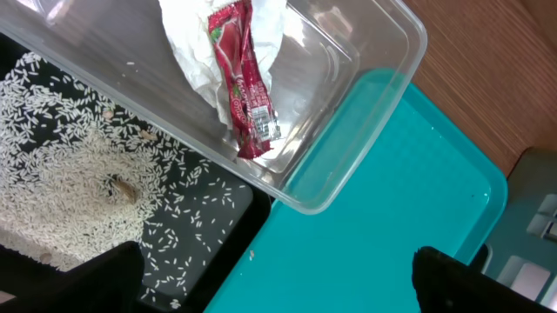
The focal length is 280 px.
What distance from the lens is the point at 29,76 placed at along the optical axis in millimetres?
243

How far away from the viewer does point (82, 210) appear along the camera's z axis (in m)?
0.267

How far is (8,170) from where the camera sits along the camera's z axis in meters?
0.247

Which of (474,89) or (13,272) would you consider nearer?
(13,272)

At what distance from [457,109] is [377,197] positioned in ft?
0.556

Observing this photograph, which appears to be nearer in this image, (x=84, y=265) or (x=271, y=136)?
(x=84, y=265)

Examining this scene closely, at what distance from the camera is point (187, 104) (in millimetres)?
281

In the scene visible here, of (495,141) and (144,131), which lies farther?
(495,141)

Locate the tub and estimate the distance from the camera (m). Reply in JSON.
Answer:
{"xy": [365, 78], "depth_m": 0.315}

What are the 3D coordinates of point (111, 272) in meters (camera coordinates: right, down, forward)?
(-0.047, 0.032, 0.078)

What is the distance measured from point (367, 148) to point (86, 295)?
20.3 centimetres

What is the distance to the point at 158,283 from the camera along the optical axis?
298 mm

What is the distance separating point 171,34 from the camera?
0.242m

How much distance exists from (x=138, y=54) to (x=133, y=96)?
4.1 cm

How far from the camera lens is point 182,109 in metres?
0.281

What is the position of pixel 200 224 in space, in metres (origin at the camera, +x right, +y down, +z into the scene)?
(-0.085, 0.072, 0.302)

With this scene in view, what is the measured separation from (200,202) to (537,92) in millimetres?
510

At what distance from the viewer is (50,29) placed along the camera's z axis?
0.797ft
